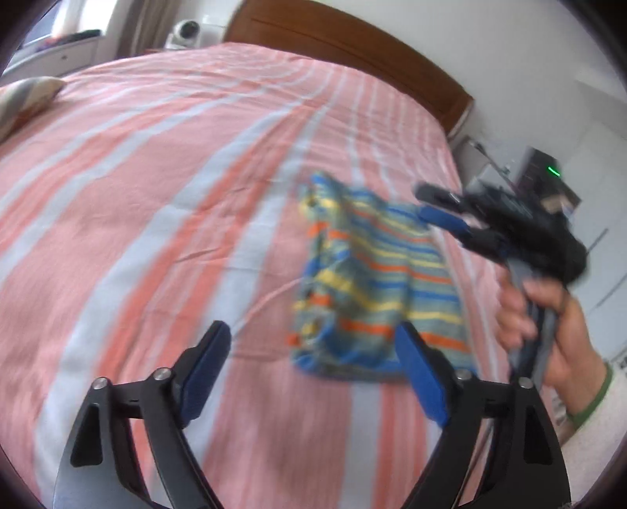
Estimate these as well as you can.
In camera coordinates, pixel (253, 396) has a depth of 13.8 cm.
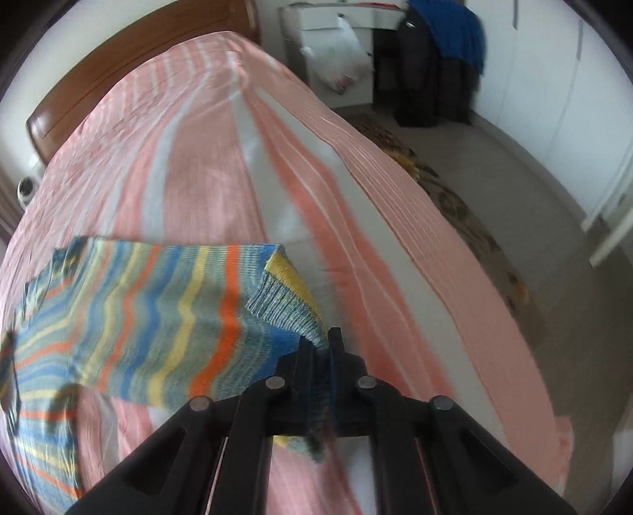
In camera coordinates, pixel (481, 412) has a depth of 10.6 cm.
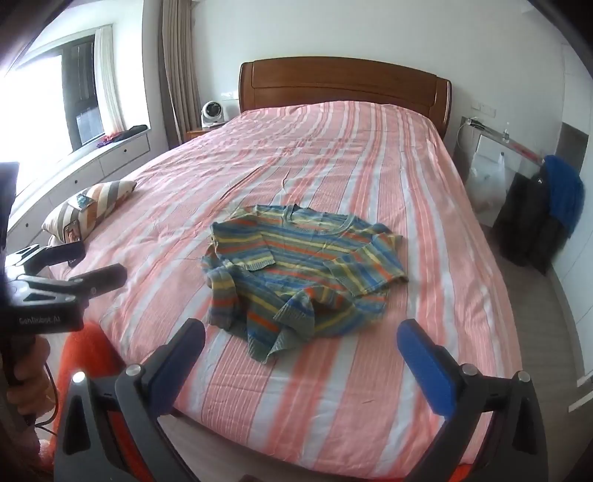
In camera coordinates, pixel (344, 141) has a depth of 67.8 cm.
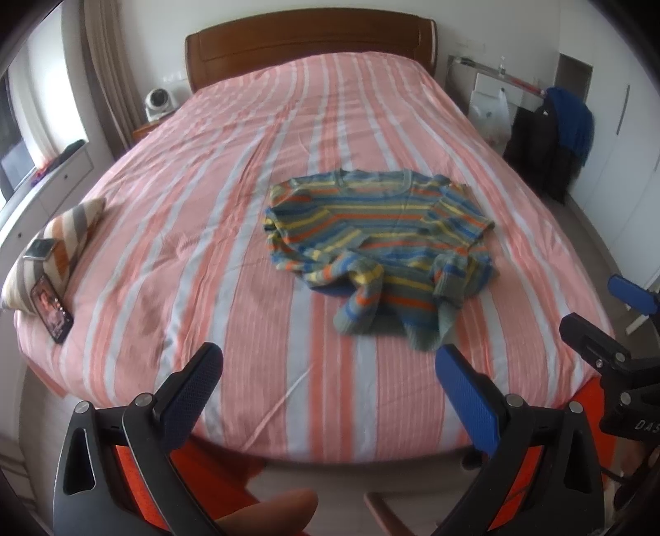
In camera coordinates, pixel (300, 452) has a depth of 24.1 cm.
